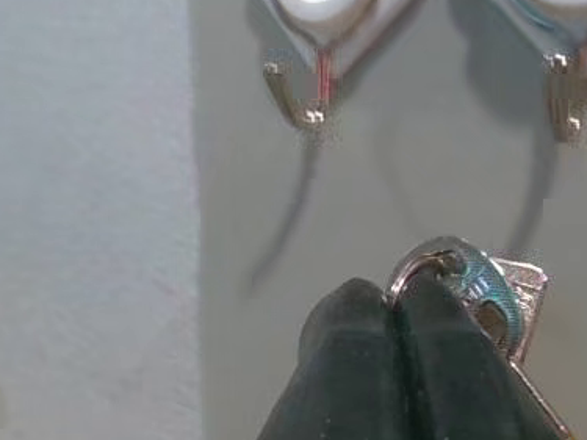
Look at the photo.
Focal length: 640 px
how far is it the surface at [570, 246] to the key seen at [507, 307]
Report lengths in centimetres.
3.0 cm

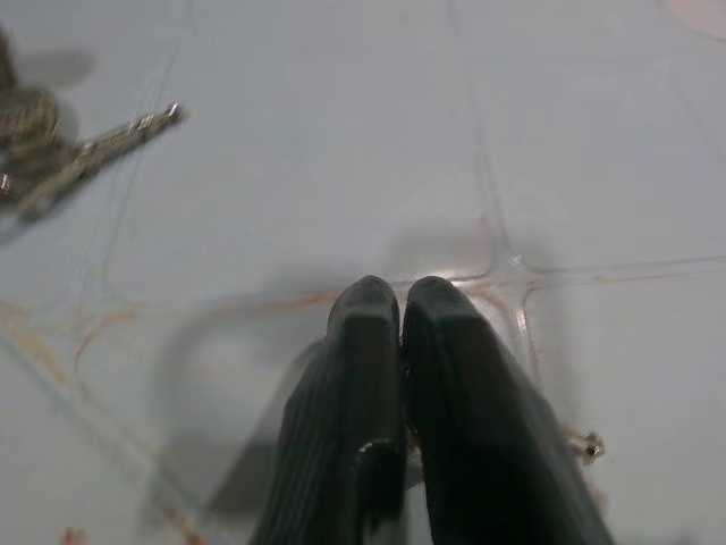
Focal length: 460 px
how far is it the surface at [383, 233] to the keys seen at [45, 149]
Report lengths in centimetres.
9.5 cm

